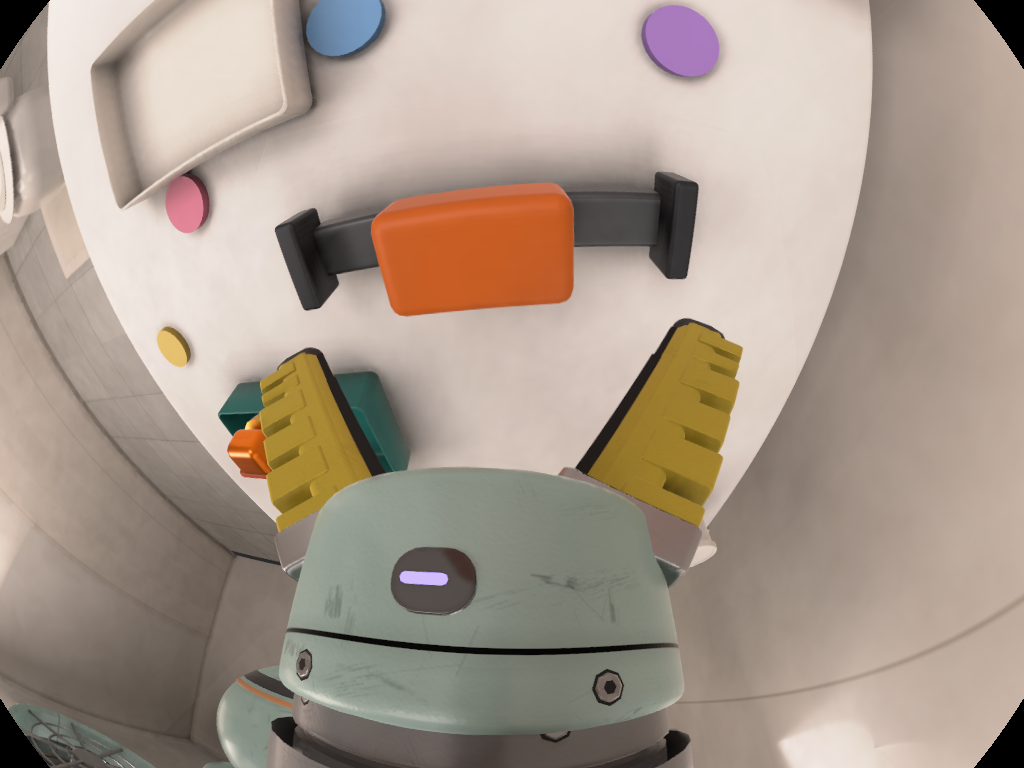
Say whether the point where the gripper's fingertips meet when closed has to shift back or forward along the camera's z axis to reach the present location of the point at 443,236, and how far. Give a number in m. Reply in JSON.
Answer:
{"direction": "forward", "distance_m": 0.027}

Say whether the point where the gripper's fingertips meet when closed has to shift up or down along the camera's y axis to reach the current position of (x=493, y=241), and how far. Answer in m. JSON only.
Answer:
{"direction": "up", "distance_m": 0.056}

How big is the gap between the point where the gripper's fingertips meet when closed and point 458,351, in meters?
0.180

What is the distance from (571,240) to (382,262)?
0.282ft

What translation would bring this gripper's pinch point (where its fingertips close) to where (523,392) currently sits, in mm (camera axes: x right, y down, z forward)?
(16, 13, 205)

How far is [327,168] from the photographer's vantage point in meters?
0.190

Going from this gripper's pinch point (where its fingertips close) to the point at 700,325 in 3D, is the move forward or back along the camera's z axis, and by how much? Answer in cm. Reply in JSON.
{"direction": "back", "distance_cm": 1.9}

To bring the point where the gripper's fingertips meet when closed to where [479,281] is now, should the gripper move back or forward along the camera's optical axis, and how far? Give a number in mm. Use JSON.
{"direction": "forward", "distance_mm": 41}

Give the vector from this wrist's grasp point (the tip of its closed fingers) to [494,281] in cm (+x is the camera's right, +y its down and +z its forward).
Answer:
(-0.2, -4.1, 4.2)

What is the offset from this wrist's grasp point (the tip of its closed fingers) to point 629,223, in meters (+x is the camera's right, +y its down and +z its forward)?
(0.075, -0.089, 0.073)

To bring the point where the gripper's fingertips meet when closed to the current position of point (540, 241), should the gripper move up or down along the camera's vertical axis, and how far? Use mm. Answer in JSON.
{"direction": "up", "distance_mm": 56}

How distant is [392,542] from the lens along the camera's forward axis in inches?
1.52

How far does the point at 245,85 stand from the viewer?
0.135m

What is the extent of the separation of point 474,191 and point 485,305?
5.6 cm

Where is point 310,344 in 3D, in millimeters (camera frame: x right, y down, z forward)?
(-178, -35, 284)

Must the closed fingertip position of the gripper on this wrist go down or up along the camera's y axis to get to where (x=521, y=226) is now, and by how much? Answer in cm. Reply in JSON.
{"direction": "up", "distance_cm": 6.1}

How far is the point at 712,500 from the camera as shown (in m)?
0.473

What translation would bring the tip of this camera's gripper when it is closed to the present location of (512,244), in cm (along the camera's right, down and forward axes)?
(0.6, -5.5, 3.0)

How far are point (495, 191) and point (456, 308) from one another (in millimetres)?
59

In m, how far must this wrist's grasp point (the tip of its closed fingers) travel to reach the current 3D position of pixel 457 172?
0.154
